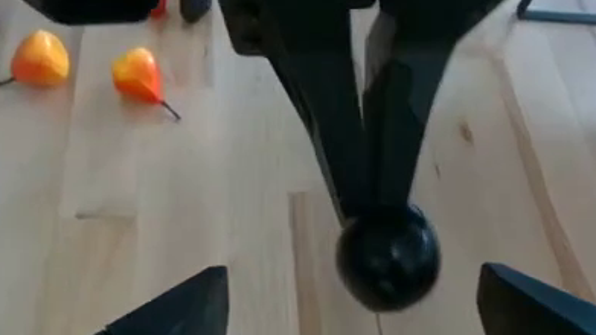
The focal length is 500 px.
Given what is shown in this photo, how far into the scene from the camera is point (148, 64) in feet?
1.024

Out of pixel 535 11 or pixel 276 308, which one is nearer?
pixel 276 308

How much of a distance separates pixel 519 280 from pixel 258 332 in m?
0.190

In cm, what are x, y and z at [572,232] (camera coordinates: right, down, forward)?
(17.8, 4.2, 31.2)

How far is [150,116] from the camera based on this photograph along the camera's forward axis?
1.053ft

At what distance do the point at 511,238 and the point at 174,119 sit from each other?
0.740 feet

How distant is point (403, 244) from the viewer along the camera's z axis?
4.14 inches

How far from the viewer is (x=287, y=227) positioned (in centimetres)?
29.2

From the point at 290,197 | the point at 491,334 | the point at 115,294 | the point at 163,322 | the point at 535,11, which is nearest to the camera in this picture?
the point at 163,322

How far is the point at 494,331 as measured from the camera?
0.097m

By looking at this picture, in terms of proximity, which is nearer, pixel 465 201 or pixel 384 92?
pixel 384 92

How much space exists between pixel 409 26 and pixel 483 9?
0.063ft

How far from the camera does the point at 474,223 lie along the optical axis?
0.308 metres

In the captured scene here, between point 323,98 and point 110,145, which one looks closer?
point 323,98

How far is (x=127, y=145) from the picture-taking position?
12.16 inches

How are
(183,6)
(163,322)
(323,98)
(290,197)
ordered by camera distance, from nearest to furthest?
1. (163,322)
2. (323,98)
3. (290,197)
4. (183,6)

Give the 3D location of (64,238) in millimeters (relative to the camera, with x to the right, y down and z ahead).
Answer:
(-128, 39, 275)

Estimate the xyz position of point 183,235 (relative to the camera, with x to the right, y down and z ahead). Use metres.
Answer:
(-0.065, 0.039, 0.283)

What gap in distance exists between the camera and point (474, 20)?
121mm

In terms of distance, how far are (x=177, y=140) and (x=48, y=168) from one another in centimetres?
7.5

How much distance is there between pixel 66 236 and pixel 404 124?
0.728 feet

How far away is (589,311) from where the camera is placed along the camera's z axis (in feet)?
0.259

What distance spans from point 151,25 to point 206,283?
30.4 centimetres
